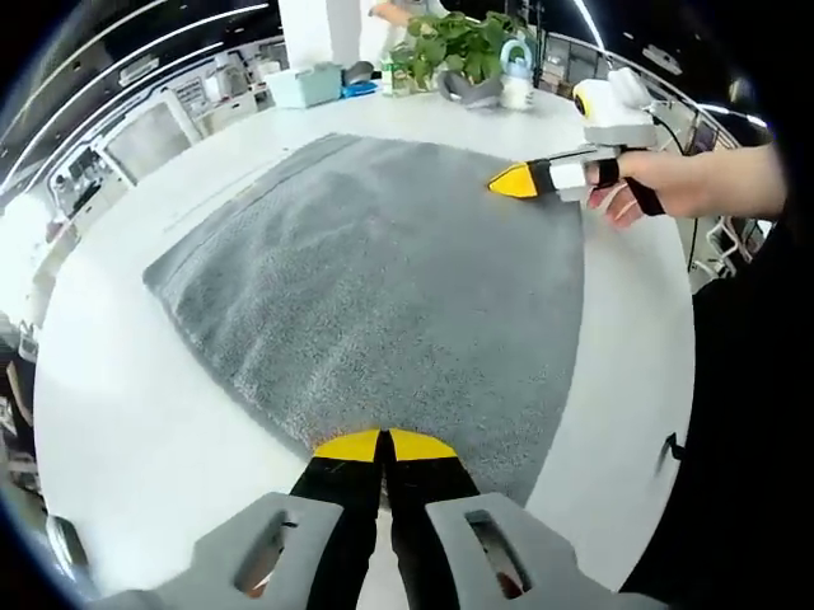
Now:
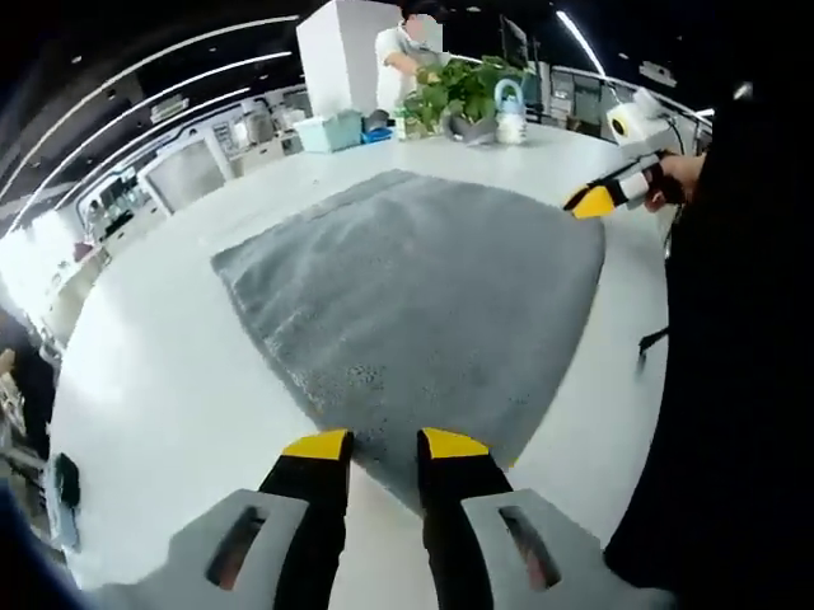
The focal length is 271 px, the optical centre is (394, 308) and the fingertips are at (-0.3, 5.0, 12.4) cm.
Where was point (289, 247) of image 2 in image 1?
[229, 243]
